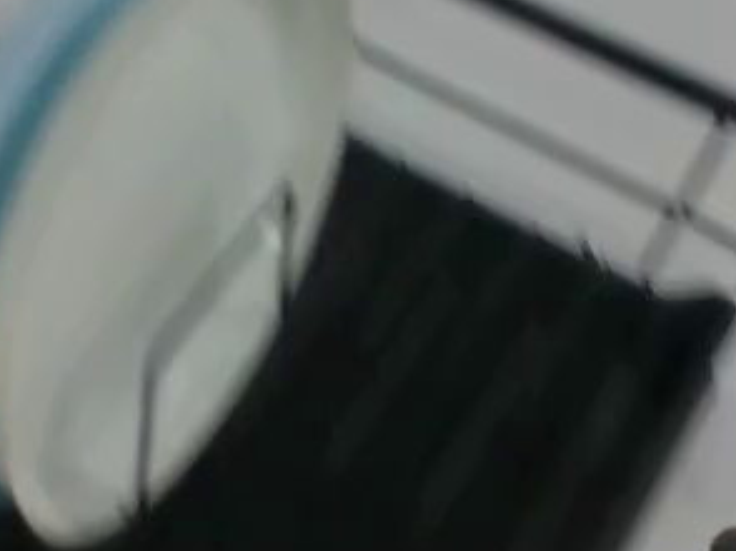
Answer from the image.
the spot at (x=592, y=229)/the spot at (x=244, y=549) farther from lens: spot at (x=592, y=229)
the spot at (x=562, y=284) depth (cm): 55.7
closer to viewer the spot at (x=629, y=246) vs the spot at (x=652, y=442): spot at (x=652, y=442)
